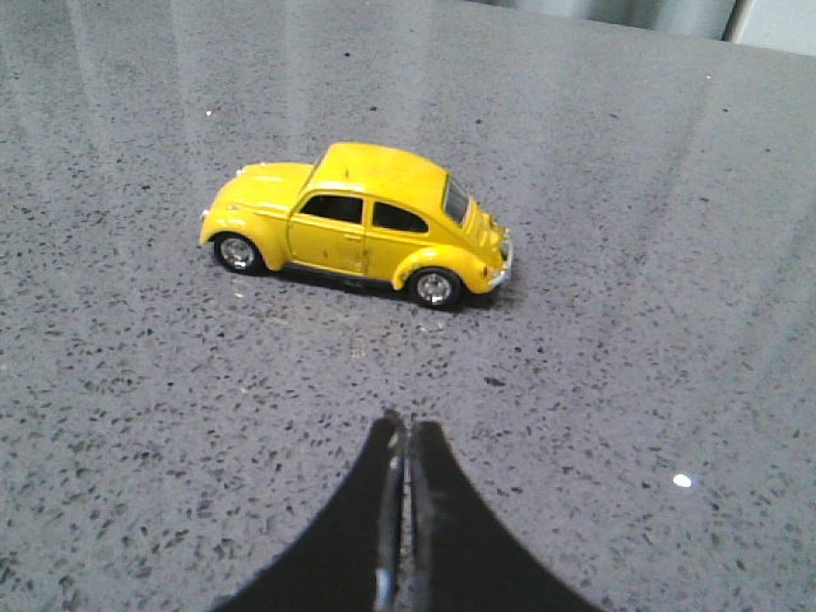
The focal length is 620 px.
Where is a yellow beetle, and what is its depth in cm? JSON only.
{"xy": [375, 211], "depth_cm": 20.1}
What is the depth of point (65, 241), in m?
0.22
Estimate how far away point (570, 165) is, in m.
0.32
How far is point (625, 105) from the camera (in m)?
0.40
